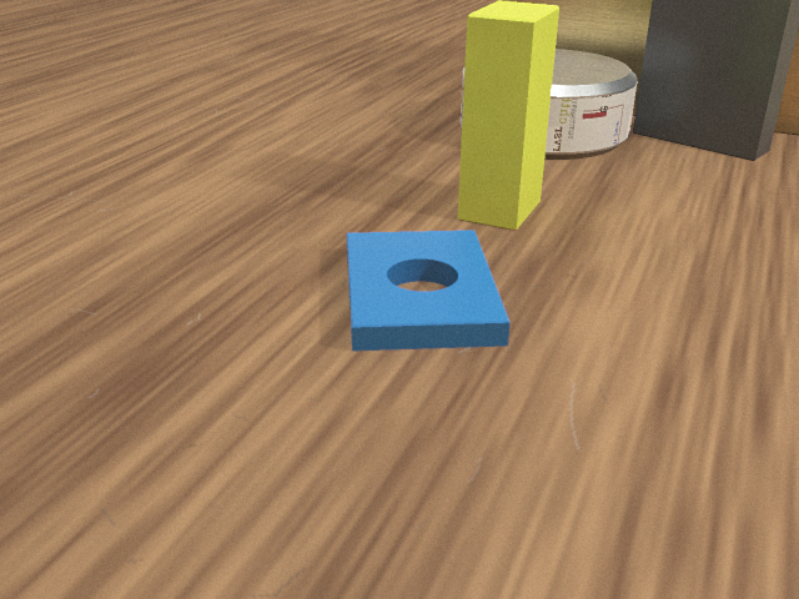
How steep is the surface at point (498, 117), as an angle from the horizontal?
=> approx. 90 degrees
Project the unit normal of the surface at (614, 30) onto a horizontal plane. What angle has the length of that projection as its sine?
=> approx. 90 degrees
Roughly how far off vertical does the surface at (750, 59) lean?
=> approx. 0 degrees
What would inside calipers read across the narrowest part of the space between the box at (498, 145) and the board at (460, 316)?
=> approx. 23 millimeters
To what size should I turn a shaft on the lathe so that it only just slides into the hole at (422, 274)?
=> approx. 23 millimeters
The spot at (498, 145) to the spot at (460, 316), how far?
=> approx. 90 millimeters
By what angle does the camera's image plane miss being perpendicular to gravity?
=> approx. 61 degrees
